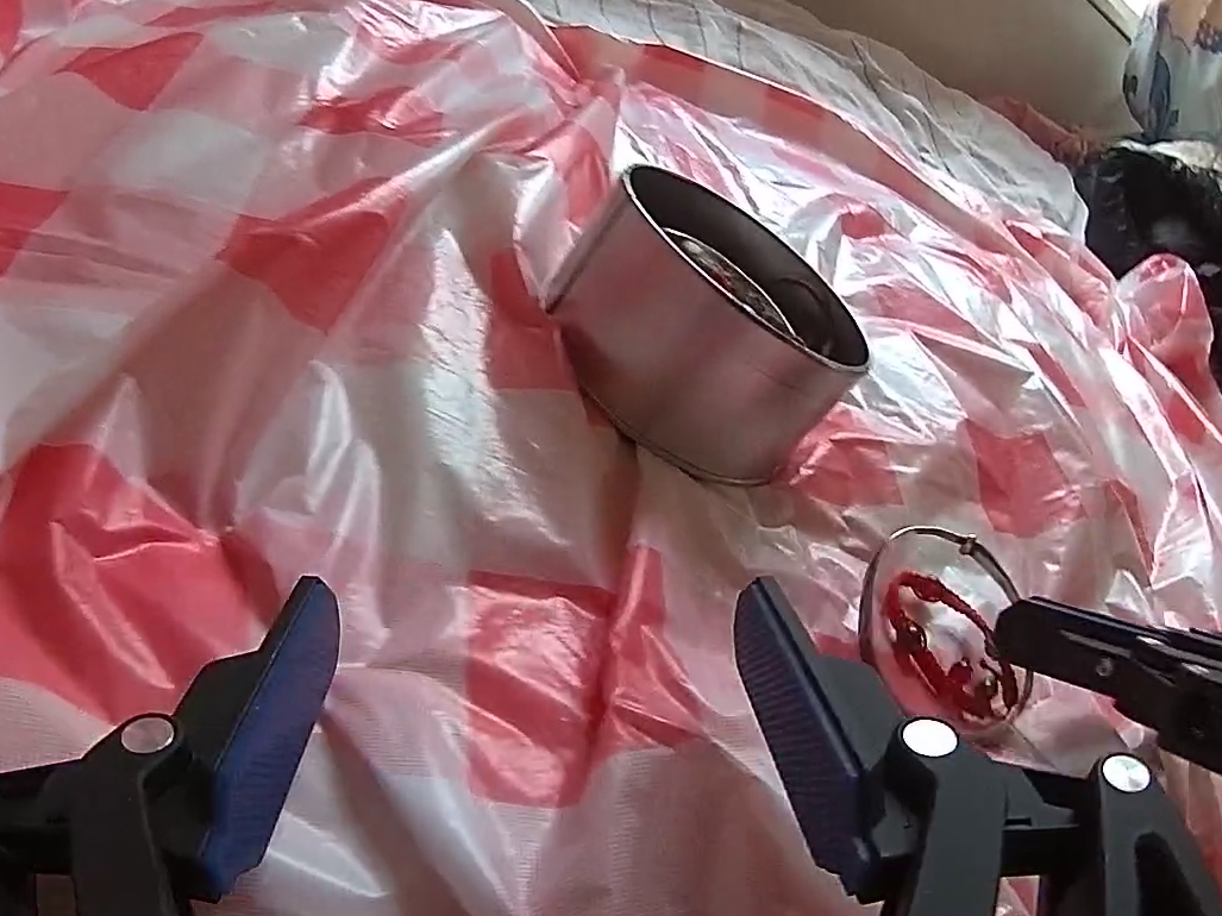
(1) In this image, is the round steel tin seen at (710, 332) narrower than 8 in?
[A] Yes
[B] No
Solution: [A]
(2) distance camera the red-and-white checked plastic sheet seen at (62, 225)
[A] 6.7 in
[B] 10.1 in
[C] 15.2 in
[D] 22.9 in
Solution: [A]
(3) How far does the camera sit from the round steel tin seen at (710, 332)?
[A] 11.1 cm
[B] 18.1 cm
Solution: [B]
